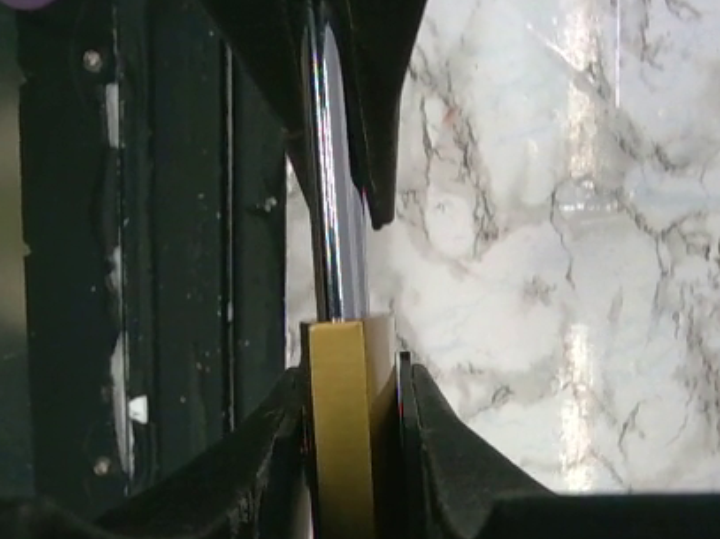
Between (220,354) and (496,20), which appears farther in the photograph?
(220,354)

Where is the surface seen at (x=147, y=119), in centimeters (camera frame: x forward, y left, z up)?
(40.5, 12.2, 8.6)

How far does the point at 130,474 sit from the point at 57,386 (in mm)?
69

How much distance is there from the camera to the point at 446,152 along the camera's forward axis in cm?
37.7

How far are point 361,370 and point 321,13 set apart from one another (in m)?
0.06

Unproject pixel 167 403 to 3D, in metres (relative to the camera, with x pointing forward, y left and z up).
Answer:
(0.415, 0.114, -0.080)

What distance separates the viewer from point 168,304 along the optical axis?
41.1cm

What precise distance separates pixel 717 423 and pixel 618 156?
0.500 feet

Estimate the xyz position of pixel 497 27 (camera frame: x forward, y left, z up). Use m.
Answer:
(0.369, -0.073, 0.129)

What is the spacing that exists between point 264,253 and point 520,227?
5.73 inches

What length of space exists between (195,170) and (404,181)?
0.12 m

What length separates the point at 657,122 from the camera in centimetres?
35.8

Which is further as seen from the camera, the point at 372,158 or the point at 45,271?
the point at 45,271

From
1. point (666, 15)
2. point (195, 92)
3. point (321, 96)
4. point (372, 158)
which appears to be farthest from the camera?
point (195, 92)

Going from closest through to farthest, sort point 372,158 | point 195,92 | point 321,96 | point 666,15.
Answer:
point 321,96 → point 372,158 → point 666,15 → point 195,92

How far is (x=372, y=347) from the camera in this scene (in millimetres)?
110

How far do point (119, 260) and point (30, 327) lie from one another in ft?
0.23

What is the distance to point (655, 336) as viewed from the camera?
0.36 m

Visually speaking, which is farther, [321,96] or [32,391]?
[32,391]

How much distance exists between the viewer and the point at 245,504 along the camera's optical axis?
0.08 meters

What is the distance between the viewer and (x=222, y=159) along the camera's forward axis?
403mm

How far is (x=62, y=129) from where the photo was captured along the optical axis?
0.41 meters

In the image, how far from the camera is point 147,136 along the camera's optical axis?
40.6cm
